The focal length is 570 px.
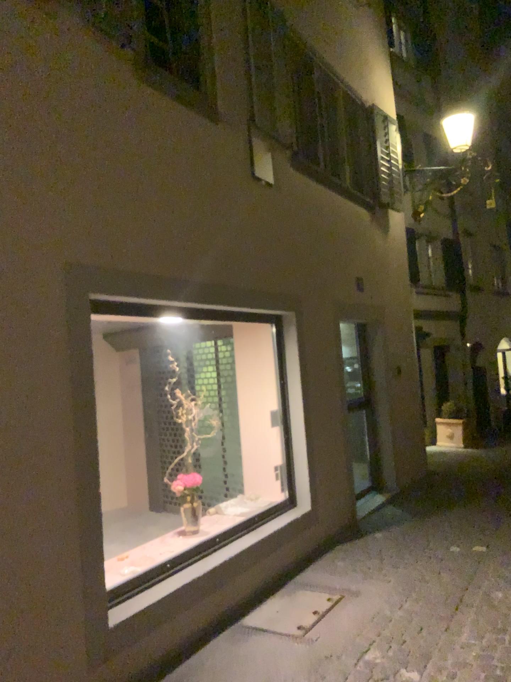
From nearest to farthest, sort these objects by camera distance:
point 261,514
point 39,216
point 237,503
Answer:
point 39,216 → point 261,514 → point 237,503

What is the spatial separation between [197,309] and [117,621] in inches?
78.1

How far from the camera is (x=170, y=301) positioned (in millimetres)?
3674

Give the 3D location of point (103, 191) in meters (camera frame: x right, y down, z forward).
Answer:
(-0.83, -0.78, 3.14)

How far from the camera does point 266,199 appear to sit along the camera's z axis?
485 cm

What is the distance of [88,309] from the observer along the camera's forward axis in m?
3.14

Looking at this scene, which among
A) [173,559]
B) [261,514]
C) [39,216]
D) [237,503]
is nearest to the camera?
[39,216]

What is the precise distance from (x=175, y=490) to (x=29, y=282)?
6.97ft

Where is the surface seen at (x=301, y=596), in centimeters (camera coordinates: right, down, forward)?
(32, 180, 392)

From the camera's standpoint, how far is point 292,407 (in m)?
4.97

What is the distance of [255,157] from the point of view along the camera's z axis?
474cm

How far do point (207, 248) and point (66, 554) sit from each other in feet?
7.14

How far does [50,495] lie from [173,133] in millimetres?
2381

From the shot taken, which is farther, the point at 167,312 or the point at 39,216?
the point at 167,312

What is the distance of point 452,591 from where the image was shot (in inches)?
154

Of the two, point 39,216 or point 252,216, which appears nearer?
point 39,216

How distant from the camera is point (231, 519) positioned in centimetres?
425

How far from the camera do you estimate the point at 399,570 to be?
14.2 ft

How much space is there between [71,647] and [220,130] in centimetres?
347

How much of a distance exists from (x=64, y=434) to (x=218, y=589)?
167 centimetres

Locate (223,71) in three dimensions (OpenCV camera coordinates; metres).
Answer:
(-0.24, -2.01, 4.41)

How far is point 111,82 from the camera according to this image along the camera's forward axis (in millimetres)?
3279

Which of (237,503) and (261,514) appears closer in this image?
(261,514)
